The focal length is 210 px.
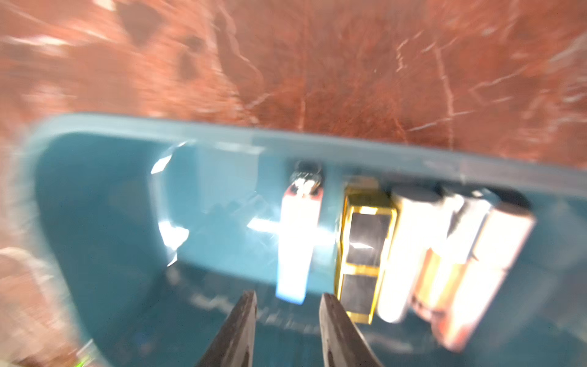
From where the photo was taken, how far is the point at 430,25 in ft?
0.308

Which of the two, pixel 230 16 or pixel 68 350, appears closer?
pixel 230 16

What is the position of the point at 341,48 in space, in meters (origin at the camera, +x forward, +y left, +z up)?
(0.103, -0.027, 0.063)

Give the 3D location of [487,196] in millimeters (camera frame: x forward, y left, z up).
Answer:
(100, -97, -6)

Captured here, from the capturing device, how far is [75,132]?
2.71 inches

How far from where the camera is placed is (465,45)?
9.4 centimetres

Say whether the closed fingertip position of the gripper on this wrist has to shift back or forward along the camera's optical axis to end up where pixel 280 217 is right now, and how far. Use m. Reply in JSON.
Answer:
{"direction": "forward", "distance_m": 0.044}

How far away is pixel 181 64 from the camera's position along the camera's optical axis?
11.8 cm

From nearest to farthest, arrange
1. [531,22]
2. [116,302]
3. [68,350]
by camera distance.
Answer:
[531,22], [116,302], [68,350]

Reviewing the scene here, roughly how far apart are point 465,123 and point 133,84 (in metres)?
0.189

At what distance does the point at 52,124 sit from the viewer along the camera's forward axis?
0.219ft

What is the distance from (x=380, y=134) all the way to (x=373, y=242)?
0.055 meters

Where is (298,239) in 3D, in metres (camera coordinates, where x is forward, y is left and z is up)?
(0.120, -0.006, -0.030)

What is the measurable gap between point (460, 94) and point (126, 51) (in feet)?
0.602

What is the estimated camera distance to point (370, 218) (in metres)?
0.106

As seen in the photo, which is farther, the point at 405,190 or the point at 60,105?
the point at 60,105

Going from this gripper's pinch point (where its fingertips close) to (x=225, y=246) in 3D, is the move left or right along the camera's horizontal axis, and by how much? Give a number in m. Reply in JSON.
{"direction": "left", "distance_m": 0.048}

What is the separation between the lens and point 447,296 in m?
0.120

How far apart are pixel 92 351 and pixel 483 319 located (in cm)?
23.5

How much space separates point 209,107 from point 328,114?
71 mm

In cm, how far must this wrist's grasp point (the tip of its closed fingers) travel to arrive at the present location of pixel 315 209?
4.4

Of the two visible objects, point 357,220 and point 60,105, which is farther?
point 60,105

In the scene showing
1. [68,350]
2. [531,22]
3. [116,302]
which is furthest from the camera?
[68,350]

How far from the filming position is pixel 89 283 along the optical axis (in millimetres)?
107

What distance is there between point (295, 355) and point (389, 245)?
10.7 centimetres

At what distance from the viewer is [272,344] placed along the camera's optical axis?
156 mm

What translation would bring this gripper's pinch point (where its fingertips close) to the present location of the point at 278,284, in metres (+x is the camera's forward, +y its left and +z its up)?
(0.041, 0.006, -0.011)
